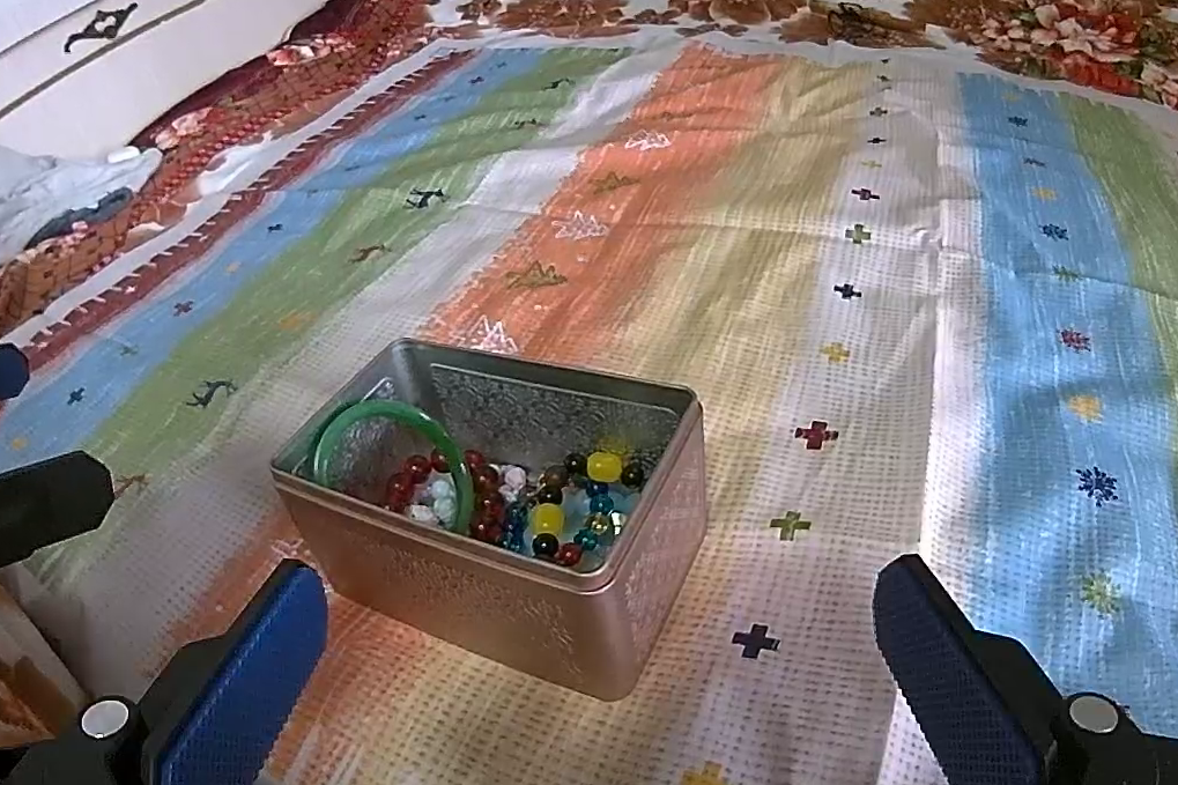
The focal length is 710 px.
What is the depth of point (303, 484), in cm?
23.1
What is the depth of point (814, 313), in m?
0.381
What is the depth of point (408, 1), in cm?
105.5
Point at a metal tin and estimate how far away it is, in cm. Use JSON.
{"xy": [585, 632], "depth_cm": 20.3}
